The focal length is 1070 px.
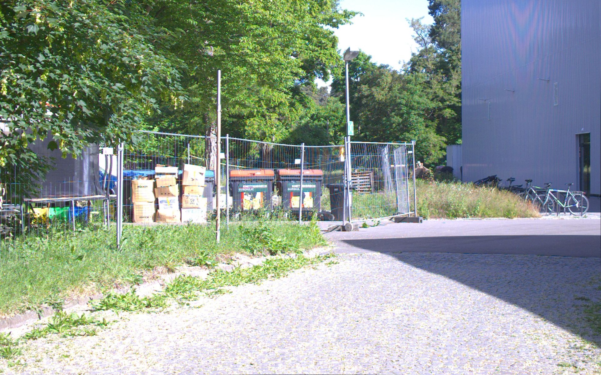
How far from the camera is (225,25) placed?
32.3 metres

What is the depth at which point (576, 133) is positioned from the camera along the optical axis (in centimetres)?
5328

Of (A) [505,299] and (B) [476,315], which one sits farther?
(A) [505,299]

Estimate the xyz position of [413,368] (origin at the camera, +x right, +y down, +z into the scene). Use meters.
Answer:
(0.86, 1.37, 7.99)

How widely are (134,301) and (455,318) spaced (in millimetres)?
3581

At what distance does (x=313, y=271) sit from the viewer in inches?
597

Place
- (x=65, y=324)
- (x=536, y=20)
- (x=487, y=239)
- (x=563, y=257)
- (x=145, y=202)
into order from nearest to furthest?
(x=65, y=324)
(x=563, y=257)
(x=487, y=239)
(x=145, y=202)
(x=536, y=20)

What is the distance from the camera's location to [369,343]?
9033 millimetres

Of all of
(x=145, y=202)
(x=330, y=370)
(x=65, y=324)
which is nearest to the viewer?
(x=330, y=370)

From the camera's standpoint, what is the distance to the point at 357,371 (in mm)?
7726

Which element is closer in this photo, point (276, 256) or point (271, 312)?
point (271, 312)

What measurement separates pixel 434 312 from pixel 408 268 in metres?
4.78

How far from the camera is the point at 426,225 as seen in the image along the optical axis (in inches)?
1012

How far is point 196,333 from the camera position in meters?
9.55

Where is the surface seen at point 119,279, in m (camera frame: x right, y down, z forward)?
(-2.14, 1.14, 12.80)

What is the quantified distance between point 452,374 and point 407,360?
0.57m

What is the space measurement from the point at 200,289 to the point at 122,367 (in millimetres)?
5034

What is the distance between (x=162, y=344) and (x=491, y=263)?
27.3 ft

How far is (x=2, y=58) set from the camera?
459 inches

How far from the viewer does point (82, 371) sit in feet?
26.1

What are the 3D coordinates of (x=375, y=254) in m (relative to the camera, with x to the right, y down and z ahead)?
(1.27, 1.17, 17.76)

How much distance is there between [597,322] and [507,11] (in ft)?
197

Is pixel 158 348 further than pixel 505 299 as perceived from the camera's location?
No
